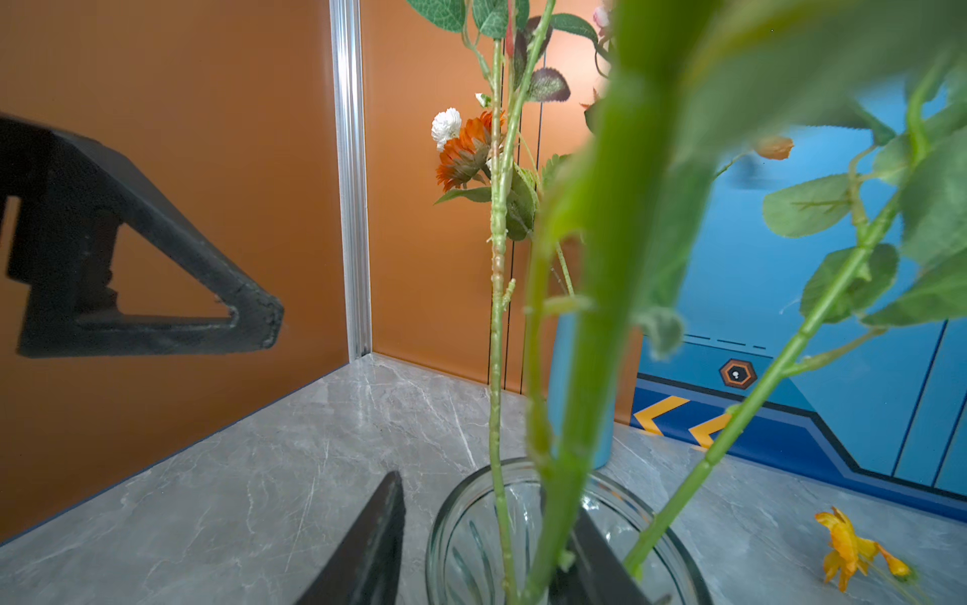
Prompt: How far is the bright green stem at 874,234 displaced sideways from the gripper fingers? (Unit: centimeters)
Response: 14.9 right

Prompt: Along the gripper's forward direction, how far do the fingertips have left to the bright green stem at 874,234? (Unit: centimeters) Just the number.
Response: 5.6

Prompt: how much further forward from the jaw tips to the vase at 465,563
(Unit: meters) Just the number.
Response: 0.014

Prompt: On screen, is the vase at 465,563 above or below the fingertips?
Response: Below

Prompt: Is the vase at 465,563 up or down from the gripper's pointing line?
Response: down

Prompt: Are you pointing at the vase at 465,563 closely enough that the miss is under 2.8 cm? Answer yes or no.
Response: No

